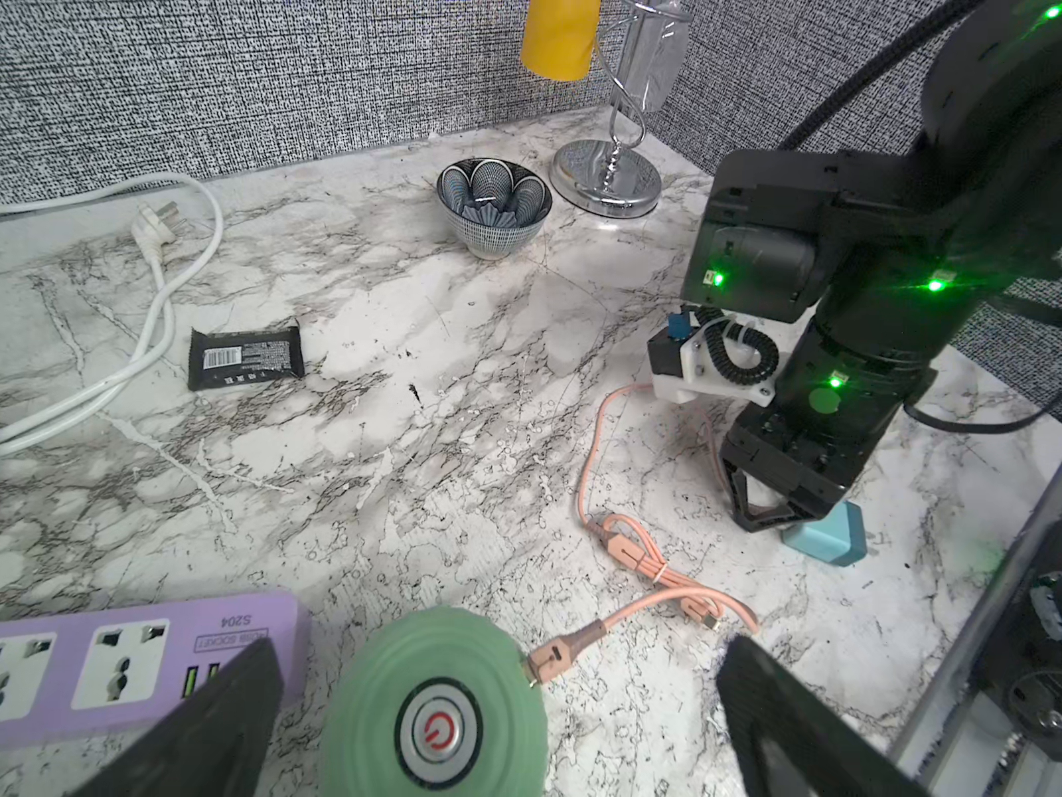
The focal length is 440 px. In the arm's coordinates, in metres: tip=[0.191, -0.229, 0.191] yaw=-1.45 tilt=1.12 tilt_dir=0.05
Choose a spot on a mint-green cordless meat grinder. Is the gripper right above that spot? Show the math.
Mint-green cordless meat grinder: at (434, 710)
Spot straight below the gripper: (462, 697)
Error right in the image ≈ -0.010 m
Error up in the image ≈ -0.004 m
Image right, in the arm's axes = (cos(yaw), sin(yaw)) = (cos(-1.45), sin(-1.45)) = (0.121, -0.993)
Image up, in the arm's axes = (-sin(yaw), cos(yaw)) = (0.993, 0.121)
Move = error right × image right + error up × image up = -0.010 × (0.121, -0.993) + (-0.004) × (0.993, 0.121) = (-0.005, 0.009) m
New position = tip + move = (0.191, -0.229) + (-0.005, 0.009) = (0.186, -0.220) m
Length of the move = √((-0.005)² + 0.009²) = 0.010 m
Lined up (within 0.02 m)? 0.010 < 0.02, so yes
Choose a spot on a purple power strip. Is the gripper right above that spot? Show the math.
Purple power strip: at (68, 677)
Spot straight below the gripper: (462, 697)
Error right in the image ≈ -0.174 m
Error up in the image ≈ 0.013 m
Image right, in the arm's axes = (cos(yaw), sin(yaw)) = (cos(-1.45), sin(-1.45)) = (0.121, -0.993)
Image up, in the arm's axes = (-sin(yaw), cos(yaw)) = (0.993, 0.121)
Move = error right × image right + error up × image up = -0.174 × (0.121, -0.993) + 0.013 × (0.993, 0.121) = (-0.008, 0.174) m
New position = tip + move = (0.191, -0.229) + (-0.008, 0.174) = (0.183, -0.055) m
Length of the move = √((-0.008)² + 0.174²) = 0.174 m
Lined up (within 0.02 m)? 0.174 ≥ 0.02, so no
